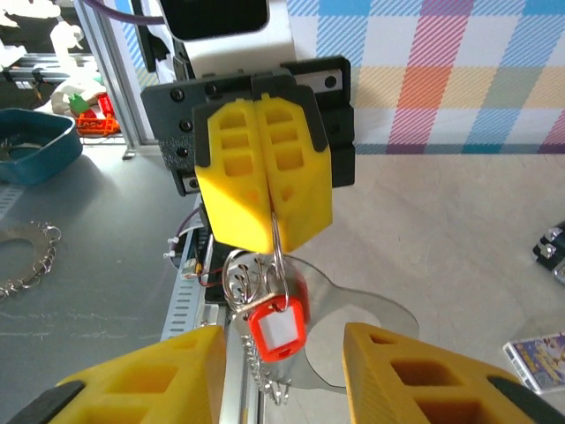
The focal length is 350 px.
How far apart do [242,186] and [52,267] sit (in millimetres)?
537

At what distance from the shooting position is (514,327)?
1.488 feet

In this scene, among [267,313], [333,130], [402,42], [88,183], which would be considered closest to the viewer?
[267,313]

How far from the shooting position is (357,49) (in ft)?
2.082

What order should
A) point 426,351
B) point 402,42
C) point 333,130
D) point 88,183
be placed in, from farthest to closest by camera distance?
point 88,183 > point 402,42 > point 333,130 > point 426,351

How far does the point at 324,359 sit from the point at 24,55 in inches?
51.37

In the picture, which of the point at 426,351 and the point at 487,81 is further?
the point at 487,81

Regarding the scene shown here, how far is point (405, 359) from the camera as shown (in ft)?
0.232

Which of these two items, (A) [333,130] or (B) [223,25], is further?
(A) [333,130]

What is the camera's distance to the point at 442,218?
23.45 inches

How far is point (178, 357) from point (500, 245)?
61.0 centimetres

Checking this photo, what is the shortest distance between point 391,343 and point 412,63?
2.274ft

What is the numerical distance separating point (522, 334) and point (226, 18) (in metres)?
0.512

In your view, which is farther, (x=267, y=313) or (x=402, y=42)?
(x=402, y=42)

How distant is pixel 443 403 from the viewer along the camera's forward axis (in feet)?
0.191

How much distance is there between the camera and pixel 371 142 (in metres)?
0.781

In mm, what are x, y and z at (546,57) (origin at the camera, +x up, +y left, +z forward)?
(292, -504, 646)

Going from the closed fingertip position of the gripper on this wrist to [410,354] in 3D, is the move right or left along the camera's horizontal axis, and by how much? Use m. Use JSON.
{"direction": "right", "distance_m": 0.026}

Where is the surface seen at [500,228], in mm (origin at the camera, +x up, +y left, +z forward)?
(-25, -374, 579)

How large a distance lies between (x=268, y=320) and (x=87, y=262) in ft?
1.645

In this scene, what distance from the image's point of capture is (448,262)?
52.9cm

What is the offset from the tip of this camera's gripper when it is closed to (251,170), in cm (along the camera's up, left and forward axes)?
(5.1, 1.2, 3.6)

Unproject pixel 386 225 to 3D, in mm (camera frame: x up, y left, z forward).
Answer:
(-21, -182, 585)

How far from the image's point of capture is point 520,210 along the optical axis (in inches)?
23.93

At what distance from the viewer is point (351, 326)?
0.087 m

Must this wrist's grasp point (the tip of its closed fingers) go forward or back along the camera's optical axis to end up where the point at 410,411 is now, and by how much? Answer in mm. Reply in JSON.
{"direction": "back", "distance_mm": 39}

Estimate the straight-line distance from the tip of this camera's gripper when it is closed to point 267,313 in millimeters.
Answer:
35
